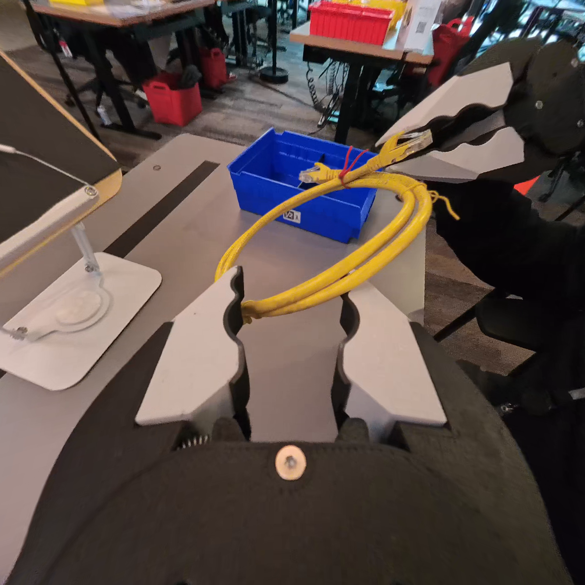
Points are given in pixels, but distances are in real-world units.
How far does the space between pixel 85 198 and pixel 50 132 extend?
9.4cm

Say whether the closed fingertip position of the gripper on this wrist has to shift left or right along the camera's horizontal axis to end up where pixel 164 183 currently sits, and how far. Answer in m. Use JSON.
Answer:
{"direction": "left", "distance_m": 0.322}

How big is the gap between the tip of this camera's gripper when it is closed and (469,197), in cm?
25.6

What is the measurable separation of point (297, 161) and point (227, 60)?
4.186 m

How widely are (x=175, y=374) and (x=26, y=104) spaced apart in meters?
0.434

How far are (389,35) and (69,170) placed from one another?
80.11 inches

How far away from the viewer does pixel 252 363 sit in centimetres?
37.5

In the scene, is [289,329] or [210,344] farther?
[289,329]

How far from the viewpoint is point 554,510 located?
23.8 cm

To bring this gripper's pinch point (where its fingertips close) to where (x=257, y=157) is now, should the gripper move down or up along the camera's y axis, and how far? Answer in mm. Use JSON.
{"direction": "up", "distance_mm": 302}

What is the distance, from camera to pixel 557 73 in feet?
0.553

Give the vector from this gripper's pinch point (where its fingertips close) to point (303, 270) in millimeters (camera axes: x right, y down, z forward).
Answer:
(22, -27, 332)

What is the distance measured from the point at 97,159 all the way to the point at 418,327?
17.28 inches

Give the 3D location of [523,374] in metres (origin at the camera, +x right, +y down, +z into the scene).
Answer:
(0.301, 0.107, 0.321)

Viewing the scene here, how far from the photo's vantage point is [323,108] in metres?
2.397

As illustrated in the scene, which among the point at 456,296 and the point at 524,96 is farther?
the point at 456,296

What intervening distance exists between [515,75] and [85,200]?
426 millimetres

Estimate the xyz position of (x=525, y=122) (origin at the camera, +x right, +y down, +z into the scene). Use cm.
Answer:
(16.4, -12.0, 17.3)

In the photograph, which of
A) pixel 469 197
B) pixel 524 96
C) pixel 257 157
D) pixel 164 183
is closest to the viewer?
pixel 524 96

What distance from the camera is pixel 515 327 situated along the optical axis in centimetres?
36.4

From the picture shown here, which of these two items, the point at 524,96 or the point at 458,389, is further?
the point at 524,96

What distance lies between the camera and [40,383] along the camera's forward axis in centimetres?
33.6

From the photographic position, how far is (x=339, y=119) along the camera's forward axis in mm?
1585

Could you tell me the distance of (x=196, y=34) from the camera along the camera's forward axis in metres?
2.463

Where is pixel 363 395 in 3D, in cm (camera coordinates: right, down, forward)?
(1.9, 2.8, 6.6)

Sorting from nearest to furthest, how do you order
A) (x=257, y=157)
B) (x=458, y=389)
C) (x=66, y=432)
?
(x=458, y=389)
(x=66, y=432)
(x=257, y=157)

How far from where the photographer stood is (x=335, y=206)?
460 millimetres
